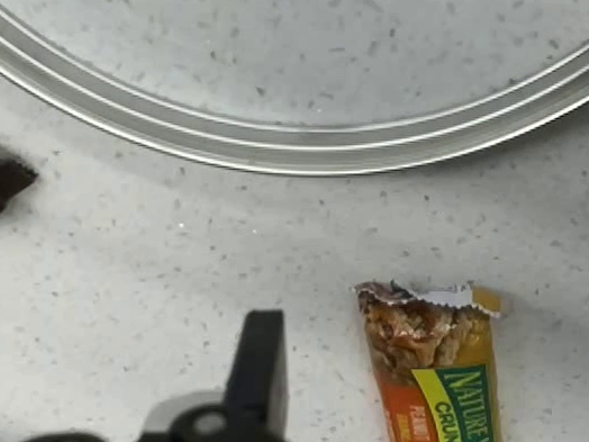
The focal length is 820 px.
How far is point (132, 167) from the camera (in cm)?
27.2
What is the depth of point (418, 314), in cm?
27.4
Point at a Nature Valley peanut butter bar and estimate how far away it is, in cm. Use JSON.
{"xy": [427, 326], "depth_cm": 27.2}
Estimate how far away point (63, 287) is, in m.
0.306
